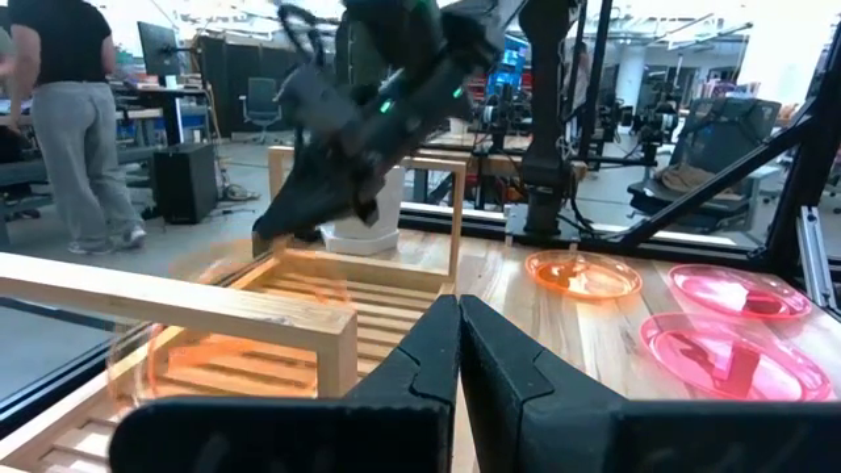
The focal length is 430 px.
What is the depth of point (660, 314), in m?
0.52
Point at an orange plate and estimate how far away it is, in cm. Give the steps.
Location: (588, 276)
Opposite edges: (529, 271), (640, 280)
Apparent size = √((640 - 529)² + (280 - 271)²) = 111 px
Physical size ≈ 15.8 cm
Distance from the camera = focal length × physical size / apparent size = 430 × 15.8 / 111 = 61.2 cm
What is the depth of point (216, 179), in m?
3.91
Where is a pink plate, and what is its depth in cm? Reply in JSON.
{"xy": [740, 365], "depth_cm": 42.9}
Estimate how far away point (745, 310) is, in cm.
54.2
